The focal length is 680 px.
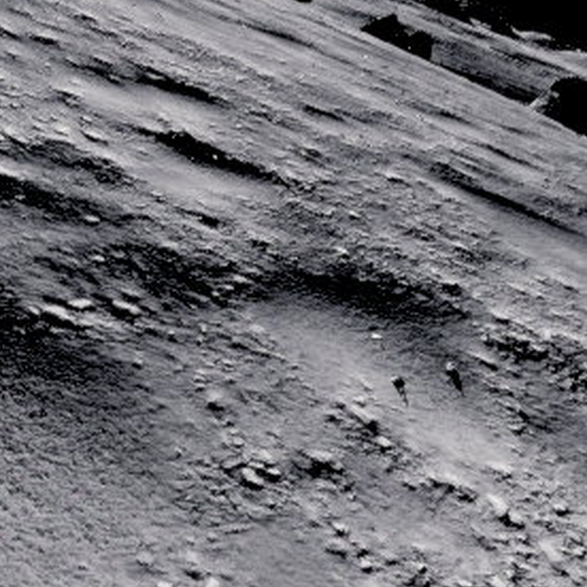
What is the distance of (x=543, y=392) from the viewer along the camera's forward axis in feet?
8.55

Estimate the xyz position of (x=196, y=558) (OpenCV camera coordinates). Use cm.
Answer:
(-19, 50, 136)

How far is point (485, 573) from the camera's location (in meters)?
1.69

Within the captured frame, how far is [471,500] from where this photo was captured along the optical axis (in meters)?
1.89

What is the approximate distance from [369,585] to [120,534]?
0.53 metres

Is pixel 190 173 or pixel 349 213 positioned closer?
pixel 190 173

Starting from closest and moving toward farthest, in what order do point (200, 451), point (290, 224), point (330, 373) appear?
point (200, 451) → point (330, 373) → point (290, 224)

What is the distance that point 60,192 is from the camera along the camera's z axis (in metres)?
2.34

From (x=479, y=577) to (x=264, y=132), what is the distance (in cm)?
289

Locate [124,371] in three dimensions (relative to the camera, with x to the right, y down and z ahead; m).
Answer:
(-0.43, 0.19, 1.71)

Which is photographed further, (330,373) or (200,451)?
(330,373)

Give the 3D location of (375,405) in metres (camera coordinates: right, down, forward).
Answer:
(0.23, 0.31, 2.07)

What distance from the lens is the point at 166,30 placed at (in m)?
5.47

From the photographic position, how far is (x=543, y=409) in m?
2.49

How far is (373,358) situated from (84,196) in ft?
3.81

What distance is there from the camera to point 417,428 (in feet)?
6.78

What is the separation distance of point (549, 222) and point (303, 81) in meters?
2.34

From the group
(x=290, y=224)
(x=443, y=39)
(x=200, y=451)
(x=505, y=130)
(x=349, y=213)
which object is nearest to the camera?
(x=200, y=451)

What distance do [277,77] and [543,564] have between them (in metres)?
4.56

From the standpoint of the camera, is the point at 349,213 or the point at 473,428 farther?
the point at 349,213

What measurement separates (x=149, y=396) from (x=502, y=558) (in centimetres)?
92

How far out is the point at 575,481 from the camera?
2.19 m

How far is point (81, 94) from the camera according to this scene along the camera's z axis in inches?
130
